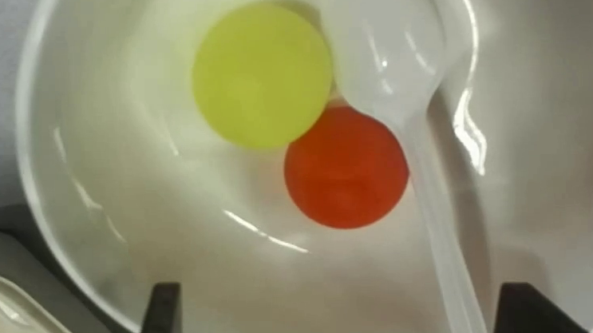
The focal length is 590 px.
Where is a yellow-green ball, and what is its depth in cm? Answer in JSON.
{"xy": [262, 68], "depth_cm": 17.4}
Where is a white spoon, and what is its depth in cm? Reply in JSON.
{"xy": [378, 14], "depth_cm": 16.8}
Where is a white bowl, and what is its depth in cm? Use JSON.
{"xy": [339, 307], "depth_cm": 23.8}
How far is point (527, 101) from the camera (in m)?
0.193
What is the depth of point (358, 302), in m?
0.238
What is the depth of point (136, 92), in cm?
18.7
